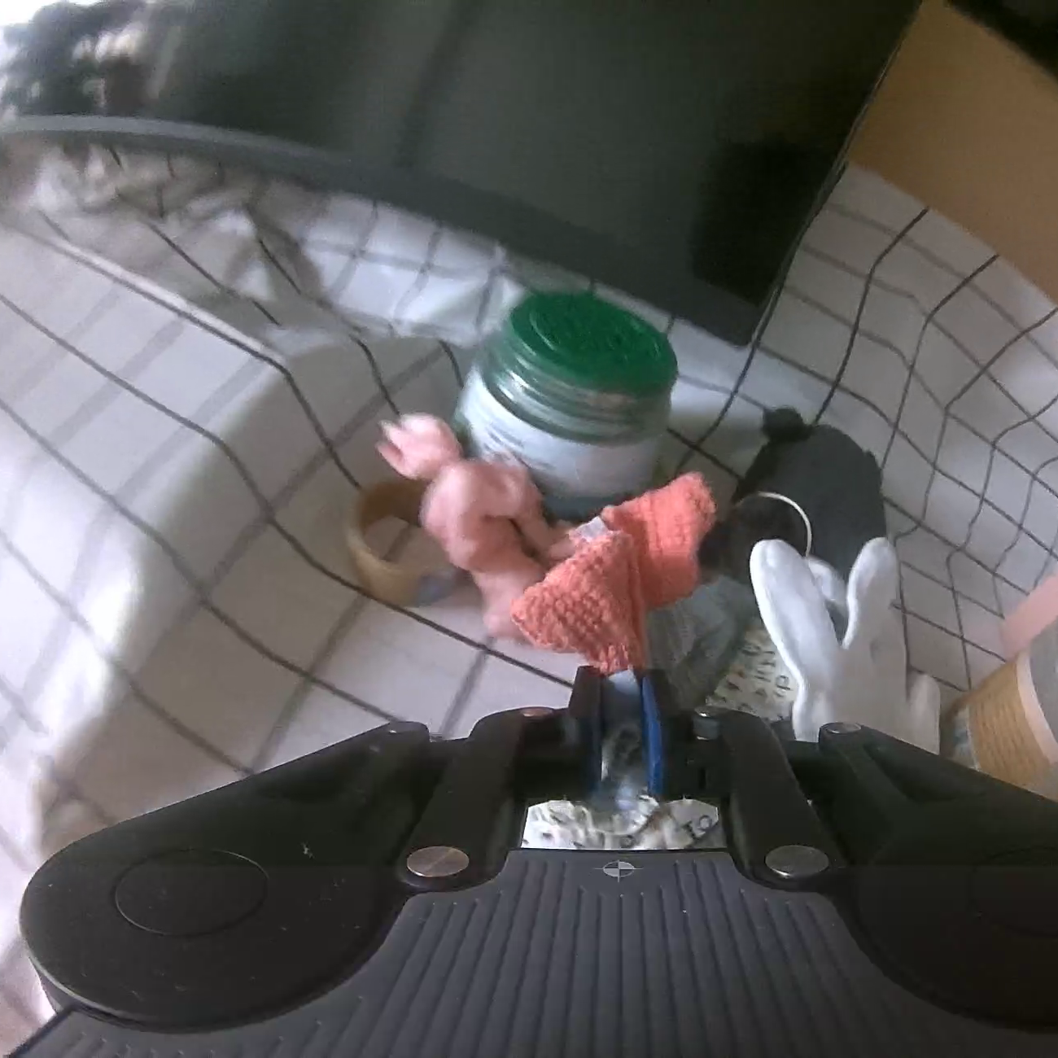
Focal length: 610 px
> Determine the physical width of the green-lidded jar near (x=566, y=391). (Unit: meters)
0.073
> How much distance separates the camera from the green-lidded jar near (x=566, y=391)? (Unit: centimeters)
19.8
